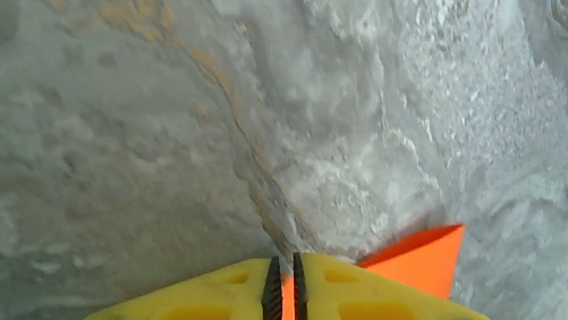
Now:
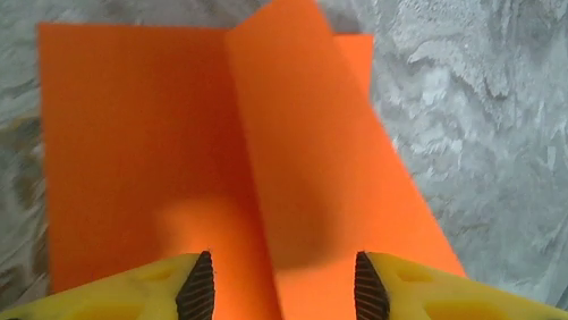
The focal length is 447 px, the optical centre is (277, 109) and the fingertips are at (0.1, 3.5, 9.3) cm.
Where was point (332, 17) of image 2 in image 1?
[421, 221]
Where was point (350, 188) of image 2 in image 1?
out of view
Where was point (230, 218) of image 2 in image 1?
out of view
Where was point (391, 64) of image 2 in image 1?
[473, 227]
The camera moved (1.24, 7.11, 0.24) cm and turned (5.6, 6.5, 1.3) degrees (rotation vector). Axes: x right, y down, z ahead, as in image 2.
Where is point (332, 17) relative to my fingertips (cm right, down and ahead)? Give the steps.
Same point in image 1: (421, 221)
Lens distortion: small
Corrected for the turn = (421, 221) rotated by (-5.6, -6.5, -1.3) degrees = (373, 262)
Parallax in y = 262 - 17 = 245 px
Pixels from centre = 262 - 109 = 153 px
Depth = (focal length · move down - pixels from centre · move ahead) / parallax = (447 · 7.11 - 153 · 0.24) / 245 = (3178.17 - 36.72) / 245 = 3141.45 / 245 = 12.8 cm
Right of the camera = (x - centre x) · depth / focal length = (332 - 277) · 12.8 / 447 = 1.6 cm
Down from the camera = (y - centre y) · depth / focal length = (17 - 109) · 12.8 / 447 = -2.6 cm
Offset = (right, down, depth) - fingertips = (1.6, -2.6, 12.8) - (0.1, 3.5, 9.3) = (1.5, -6.1, 3.5) cm
If I closed now, would that point be between the fingertips? no
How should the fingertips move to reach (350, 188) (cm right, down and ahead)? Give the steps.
Same point in image 1: out of view, so can't triangulate
Estimated depth ≈ 10.1 cm
Right of the camera = (x - centre x) · depth / focal length = (350 - 277) · 10.1 / 447 = 1.6 cm
Down from the camera = (y - centre y) · depth / focal length = (188 - 109) · 10.1 / 447 = 1.8 cm
Offset = (right, down, depth) - fingertips = (1.6, 1.8, 10.1) - (0.1, 3.5, 9.3) = (1.5, -1.7, 0.8) cm
If I closed now, would that point be between the fingertips? maybe
